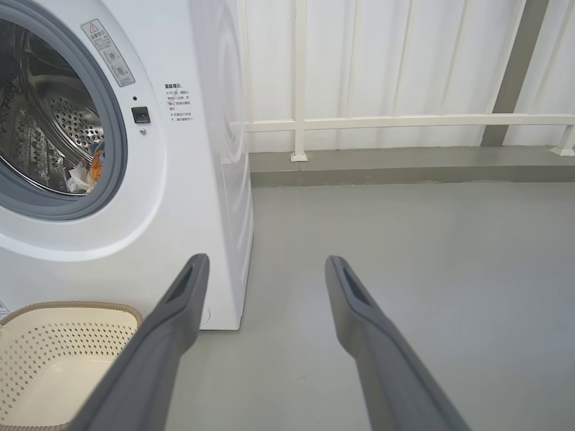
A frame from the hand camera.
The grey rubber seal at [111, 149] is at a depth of 15.9 inches.
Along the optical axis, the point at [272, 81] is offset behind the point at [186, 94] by 28.4 inches.
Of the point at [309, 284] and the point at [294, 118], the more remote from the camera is the point at [294, 118].
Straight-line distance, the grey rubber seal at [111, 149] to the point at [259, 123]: 29.6 inches.
